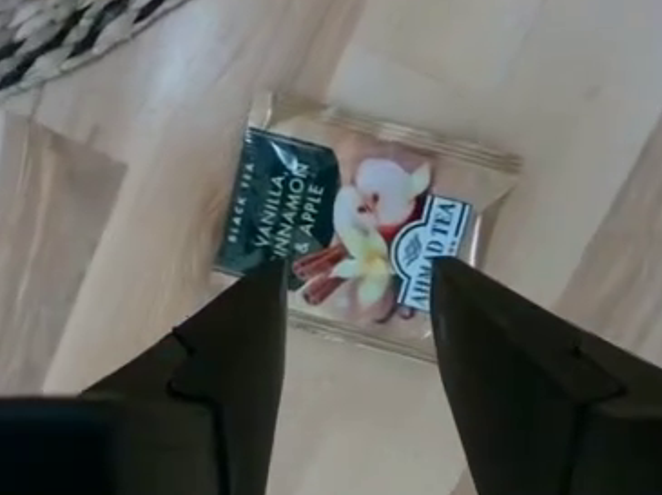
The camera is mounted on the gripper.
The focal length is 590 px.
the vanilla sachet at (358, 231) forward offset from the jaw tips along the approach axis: 5.8 centimeters
